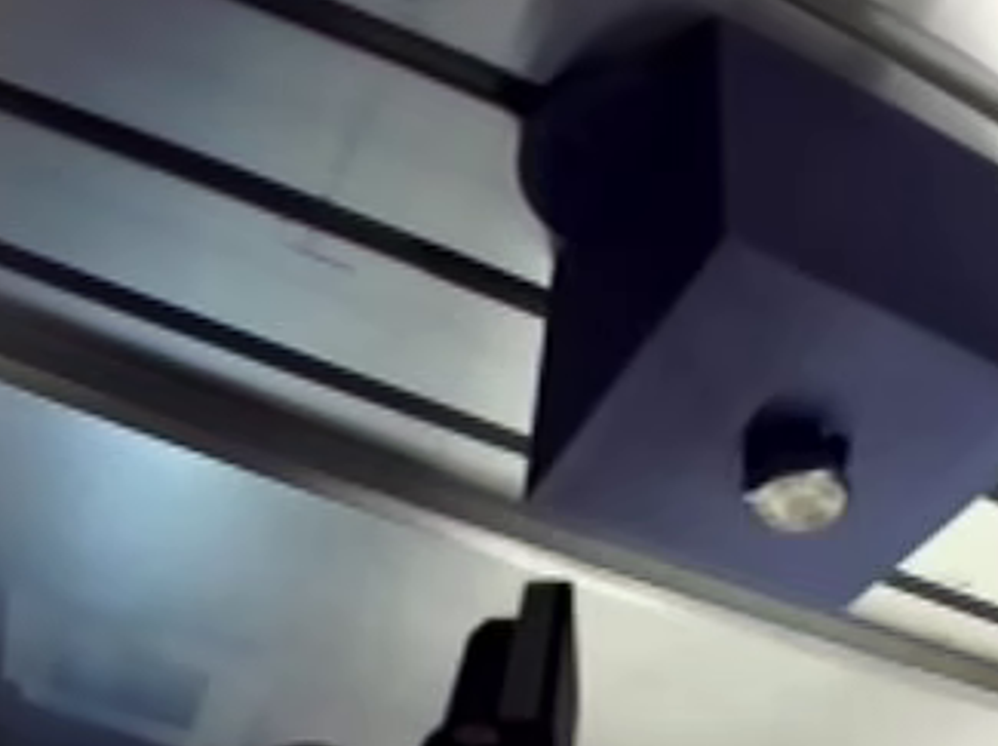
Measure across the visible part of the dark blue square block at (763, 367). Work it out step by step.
True size ≈ 10.1 cm
Edge pixels: (691, 570), (863, 90)
Size in pixels = √((863 - 691)² + (570 - 90)²) = 510 px
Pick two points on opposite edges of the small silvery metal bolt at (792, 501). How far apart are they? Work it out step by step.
True size ≈ 1.8 cm
Edge pixels: (744, 501), (845, 501)
Size in pixels = 845 - 744 = 101 px
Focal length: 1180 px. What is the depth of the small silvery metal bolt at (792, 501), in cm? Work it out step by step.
Depth = focal length × true size / size in pixels = 1180 × 1.8 / 101 = 21.0 cm
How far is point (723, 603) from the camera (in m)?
0.361
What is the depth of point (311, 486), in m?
0.313
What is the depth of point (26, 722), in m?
0.440
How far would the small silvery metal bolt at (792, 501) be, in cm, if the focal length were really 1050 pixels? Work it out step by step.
Depth = focal length × true size / size in pixels = 1050 × 1.8 / 101 = 18.7 cm
